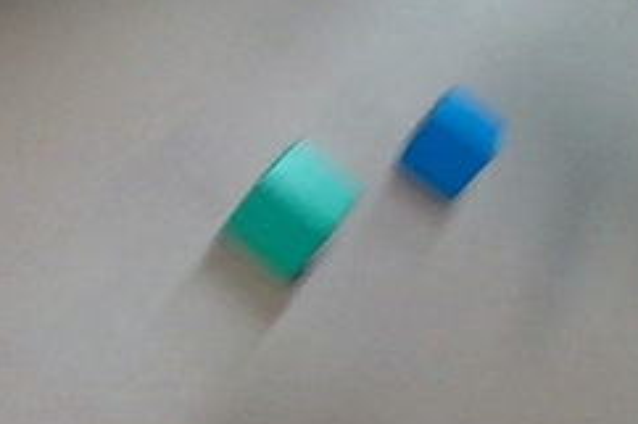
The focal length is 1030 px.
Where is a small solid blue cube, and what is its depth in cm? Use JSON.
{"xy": [454, 146], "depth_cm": 70.2}
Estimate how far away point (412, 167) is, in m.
0.723
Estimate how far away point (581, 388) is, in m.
0.675
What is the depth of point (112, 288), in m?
0.510
